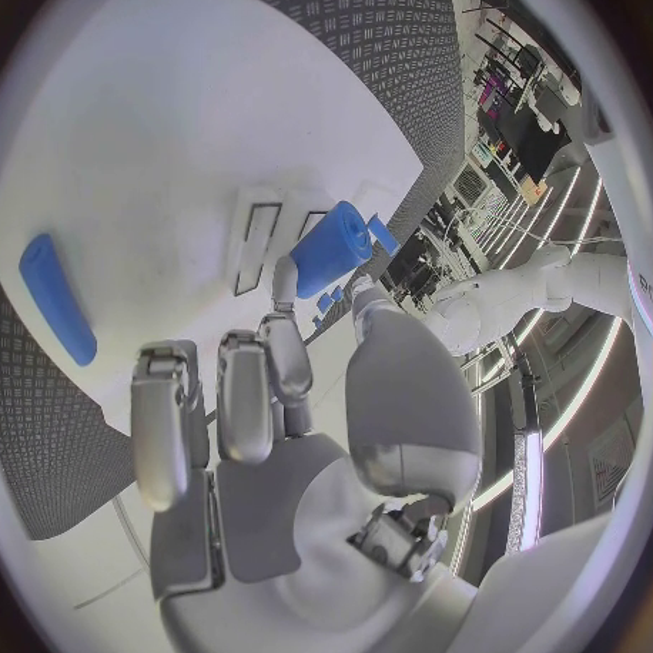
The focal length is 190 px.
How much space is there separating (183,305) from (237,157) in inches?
3.05

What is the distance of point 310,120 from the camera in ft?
0.25

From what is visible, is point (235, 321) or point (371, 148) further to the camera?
point (235, 321)

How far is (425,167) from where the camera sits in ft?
0.81

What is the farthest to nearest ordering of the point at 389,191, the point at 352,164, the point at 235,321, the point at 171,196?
the point at 389,191
the point at 235,321
the point at 352,164
the point at 171,196

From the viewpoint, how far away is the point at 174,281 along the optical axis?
8.2 centimetres

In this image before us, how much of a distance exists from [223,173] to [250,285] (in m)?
0.08

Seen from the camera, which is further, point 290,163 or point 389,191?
point 389,191

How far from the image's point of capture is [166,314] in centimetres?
9.0

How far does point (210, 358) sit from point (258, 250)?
0.346 ft

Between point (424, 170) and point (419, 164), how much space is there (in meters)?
0.05

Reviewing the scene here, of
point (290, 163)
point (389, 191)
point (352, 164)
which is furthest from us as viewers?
point (389, 191)

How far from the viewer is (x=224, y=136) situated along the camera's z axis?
2.16 inches

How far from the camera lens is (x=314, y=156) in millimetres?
96

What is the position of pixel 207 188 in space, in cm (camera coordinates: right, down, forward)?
(-5.1, -4.8, 6.5)

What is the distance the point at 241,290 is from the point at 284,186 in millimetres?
71

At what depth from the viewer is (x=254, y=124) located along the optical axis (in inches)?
2.37

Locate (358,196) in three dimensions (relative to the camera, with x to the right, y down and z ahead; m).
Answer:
(0.031, -0.098, 0.164)

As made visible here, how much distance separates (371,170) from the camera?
0.487ft

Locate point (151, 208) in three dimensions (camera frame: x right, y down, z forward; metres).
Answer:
(-0.068, -0.037, 0.050)

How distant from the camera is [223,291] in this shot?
0.12 metres

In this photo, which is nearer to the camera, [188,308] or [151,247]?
[151,247]
